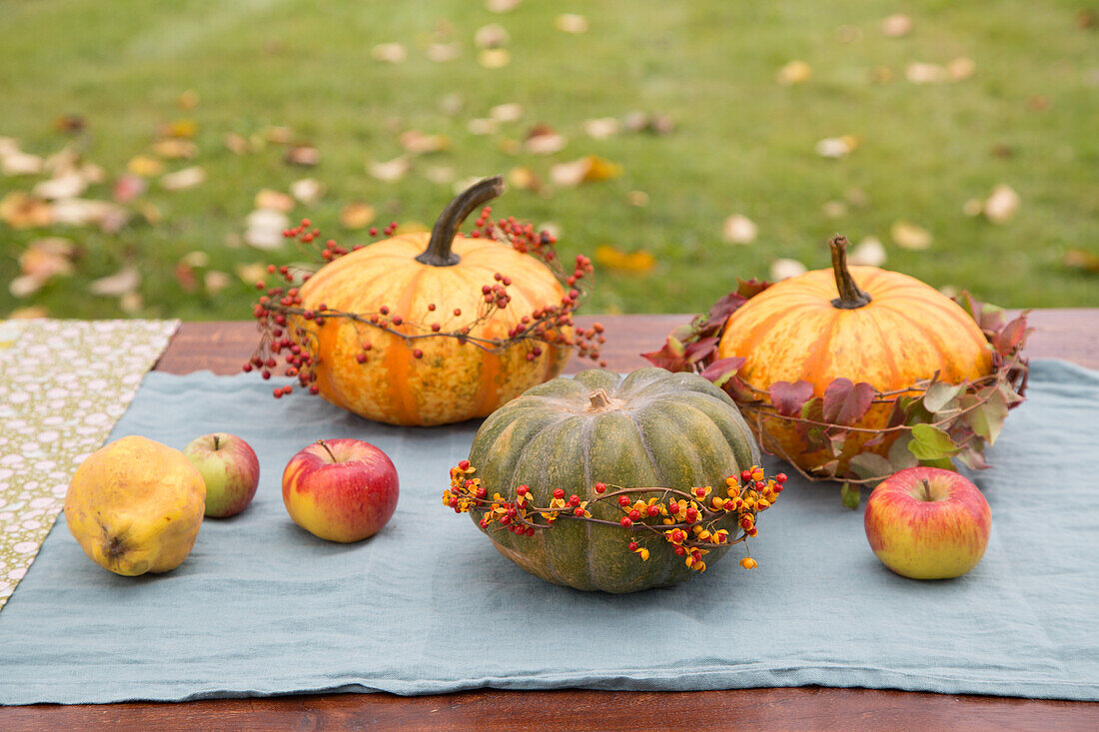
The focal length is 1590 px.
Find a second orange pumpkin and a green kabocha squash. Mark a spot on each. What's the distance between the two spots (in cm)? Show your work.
Second orange pumpkin: at (852, 343), depth ≈ 106.5 cm
Green kabocha squash: at (608, 464), depth ≈ 92.1 cm
Difference across the image ≈ 18.3 cm
Depth difference = 106.5 − 92.1 = 14.4 cm
Total distance = √(difference across the image² + depth difference²) = √(18.3² + 14.4²) = 23.3 cm
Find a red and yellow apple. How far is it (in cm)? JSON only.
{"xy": [927, 523], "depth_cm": 95.2}
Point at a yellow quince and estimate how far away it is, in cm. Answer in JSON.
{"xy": [135, 506], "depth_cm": 94.7}
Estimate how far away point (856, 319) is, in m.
1.077
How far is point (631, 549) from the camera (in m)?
0.914
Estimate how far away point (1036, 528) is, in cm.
102.7
